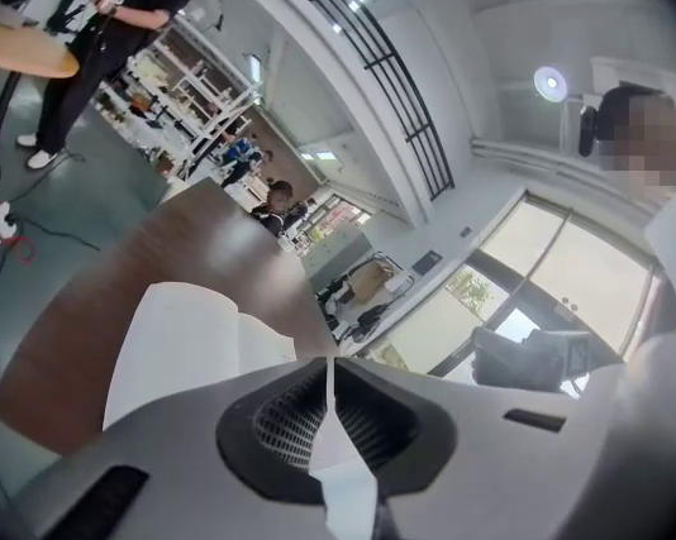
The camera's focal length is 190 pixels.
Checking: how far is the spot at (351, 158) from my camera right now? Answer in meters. 3.90m
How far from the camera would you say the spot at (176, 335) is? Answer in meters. 0.22m
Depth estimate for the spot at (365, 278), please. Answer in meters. 2.97m
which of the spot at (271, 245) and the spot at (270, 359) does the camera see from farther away The spot at (271, 245)
